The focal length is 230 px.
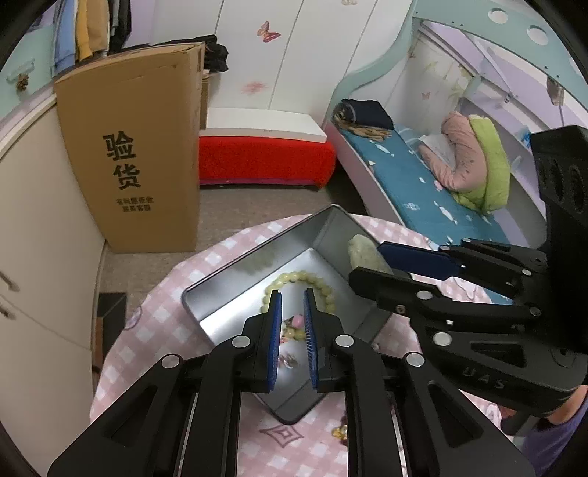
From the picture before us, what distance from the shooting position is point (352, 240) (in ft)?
0.511

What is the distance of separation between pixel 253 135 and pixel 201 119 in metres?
0.268

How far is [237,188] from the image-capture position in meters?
1.283

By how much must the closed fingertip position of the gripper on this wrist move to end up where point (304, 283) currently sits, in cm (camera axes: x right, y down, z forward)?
(1.4, 0.2, 8.3)

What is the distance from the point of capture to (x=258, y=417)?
135 millimetres

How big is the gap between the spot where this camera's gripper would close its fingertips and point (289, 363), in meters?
0.071

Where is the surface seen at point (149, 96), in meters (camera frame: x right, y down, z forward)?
(-0.363, -0.382, 0.410)

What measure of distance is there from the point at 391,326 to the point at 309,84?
138.9 centimetres

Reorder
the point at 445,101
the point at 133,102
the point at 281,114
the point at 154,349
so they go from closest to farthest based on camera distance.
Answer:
the point at 154,349, the point at 133,102, the point at 281,114, the point at 445,101

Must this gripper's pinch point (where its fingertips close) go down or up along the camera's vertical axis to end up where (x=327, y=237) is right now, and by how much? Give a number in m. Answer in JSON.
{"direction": "up", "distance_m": 0.041}

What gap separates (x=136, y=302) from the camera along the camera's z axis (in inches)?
30.69

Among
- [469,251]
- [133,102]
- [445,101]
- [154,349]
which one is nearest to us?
[469,251]

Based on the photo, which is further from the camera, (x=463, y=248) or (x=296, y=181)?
(x=296, y=181)

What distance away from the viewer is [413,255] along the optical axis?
0.133 meters

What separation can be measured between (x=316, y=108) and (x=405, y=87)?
0.704 meters

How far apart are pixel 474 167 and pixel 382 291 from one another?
4.689 feet

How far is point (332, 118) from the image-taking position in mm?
1259

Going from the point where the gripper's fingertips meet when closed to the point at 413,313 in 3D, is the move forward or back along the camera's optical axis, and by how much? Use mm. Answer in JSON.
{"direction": "back", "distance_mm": 40}

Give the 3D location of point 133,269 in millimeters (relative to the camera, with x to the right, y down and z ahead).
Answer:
(-712, 115, 851)

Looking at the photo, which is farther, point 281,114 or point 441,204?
point 281,114

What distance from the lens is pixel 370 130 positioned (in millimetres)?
1150

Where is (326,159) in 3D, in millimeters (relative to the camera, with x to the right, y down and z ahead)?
(204, -480, 1203)

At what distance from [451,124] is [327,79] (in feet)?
2.843

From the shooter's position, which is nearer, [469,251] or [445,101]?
[469,251]

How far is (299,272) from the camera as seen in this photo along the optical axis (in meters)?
0.218

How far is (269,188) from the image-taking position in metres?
1.347
